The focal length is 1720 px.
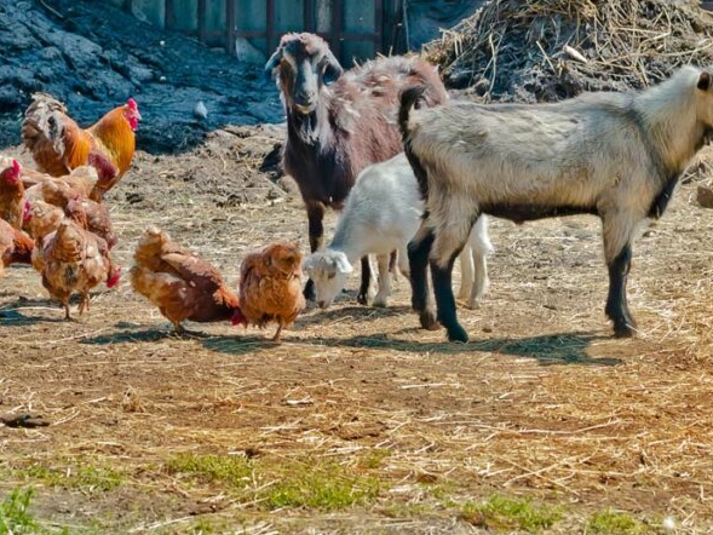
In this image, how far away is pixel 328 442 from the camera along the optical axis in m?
7.22

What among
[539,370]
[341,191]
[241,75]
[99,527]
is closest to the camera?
[99,527]

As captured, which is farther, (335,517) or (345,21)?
(345,21)

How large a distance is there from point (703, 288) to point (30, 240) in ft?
13.8

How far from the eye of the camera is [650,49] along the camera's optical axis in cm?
1555

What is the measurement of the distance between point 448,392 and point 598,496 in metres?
1.65

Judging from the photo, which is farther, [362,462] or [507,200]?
[507,200]

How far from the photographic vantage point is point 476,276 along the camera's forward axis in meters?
10.5

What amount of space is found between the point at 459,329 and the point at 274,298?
3.76ft

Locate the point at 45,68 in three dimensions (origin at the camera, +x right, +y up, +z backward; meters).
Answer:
(-3.17, 2.03, -17.34)

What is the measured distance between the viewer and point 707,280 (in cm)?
1103

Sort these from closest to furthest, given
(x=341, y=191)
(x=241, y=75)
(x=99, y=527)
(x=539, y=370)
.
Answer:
1. (x=99, y=527)
2. (x=539, y=370)
3. (x=341, y=191)
4. (x=241, y=75)

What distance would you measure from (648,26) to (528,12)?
1098mm

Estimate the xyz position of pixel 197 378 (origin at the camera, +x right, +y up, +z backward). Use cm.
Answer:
(-78, -54, -838)

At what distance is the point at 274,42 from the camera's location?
19.3m

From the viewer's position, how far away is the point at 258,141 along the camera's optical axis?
1585 cm

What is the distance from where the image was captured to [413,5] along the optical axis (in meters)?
19.1

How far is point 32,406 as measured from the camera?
773 centimetres

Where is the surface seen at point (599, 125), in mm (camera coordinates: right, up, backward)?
(1378, 807, -9807)

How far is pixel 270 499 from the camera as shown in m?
6.43

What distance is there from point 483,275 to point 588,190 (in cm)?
108

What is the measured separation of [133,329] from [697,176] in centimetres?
662
